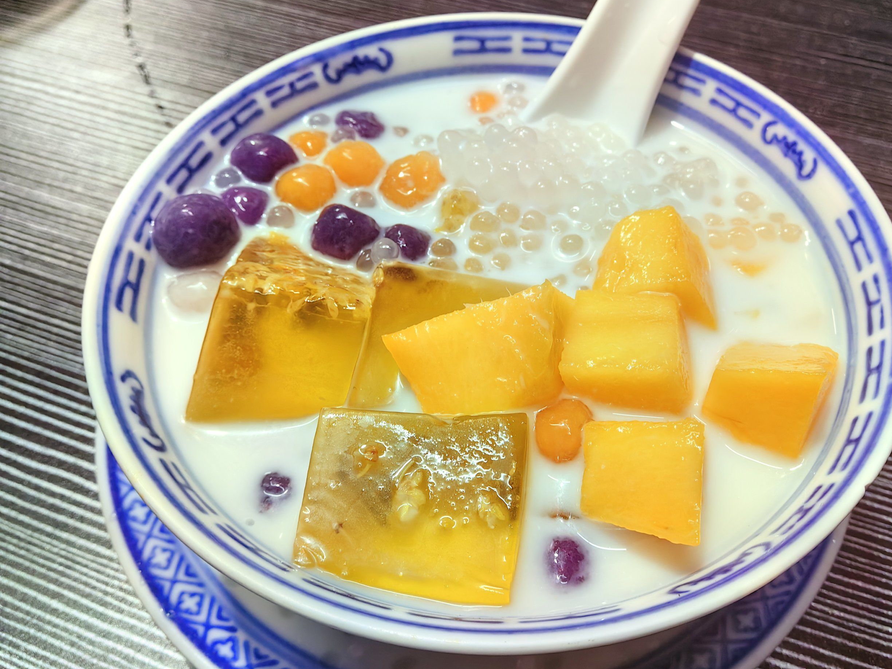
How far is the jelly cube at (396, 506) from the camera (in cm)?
12.2
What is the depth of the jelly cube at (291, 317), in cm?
14.3
